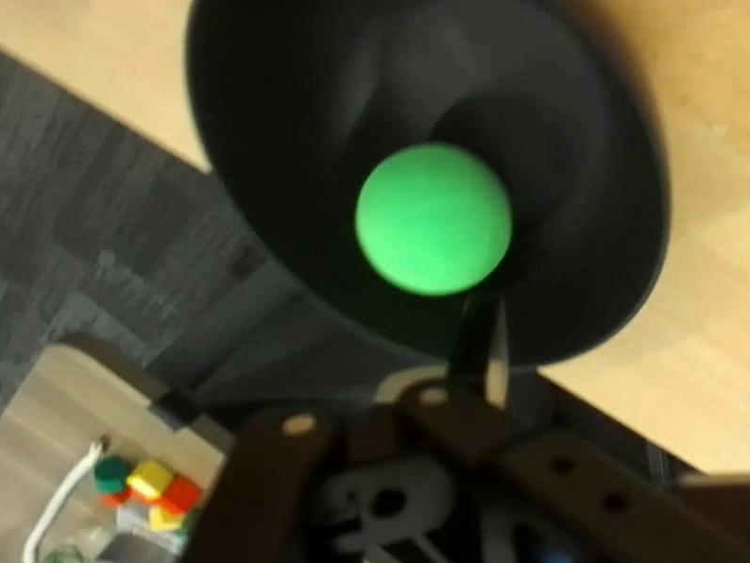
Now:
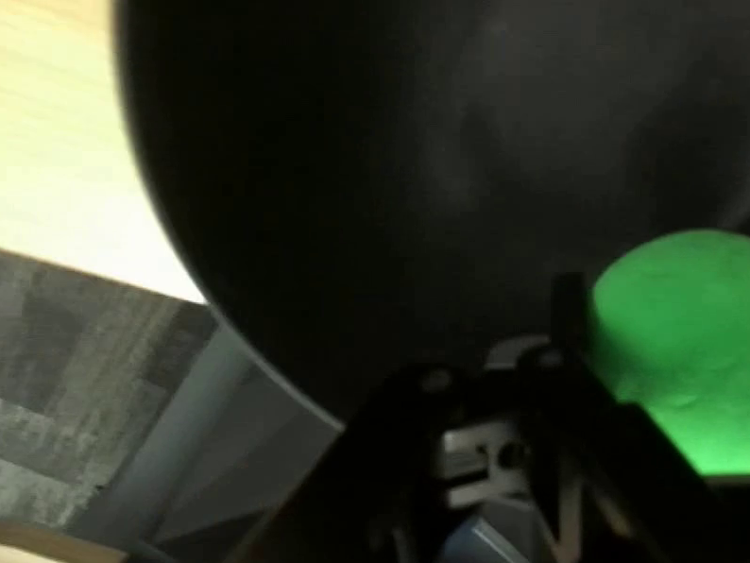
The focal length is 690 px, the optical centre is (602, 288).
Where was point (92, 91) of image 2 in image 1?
hidden
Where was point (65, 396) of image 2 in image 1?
[164, 268]
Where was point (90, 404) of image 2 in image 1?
[180, 280]
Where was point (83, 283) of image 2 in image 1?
[201, 179]
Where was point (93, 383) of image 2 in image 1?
[187, 262]
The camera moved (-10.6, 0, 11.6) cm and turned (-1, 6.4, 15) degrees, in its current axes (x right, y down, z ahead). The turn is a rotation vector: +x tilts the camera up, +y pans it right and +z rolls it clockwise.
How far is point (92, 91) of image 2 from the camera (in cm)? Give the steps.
Same point in image 1: hidden, so can't triangulate
Estimated depth ≈ 16.4 cm
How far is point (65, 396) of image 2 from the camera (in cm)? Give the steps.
Same point in image 1: (164, 268)
Lens distortion: small
Corrected for the turn = (164, 268) rotated by (1, -6.4, -15) degrees = (58, 388)
Parallax in y = 388 - 396 = -8 px, too small to triangulate
Estimated depth ≈ 137.0 cm
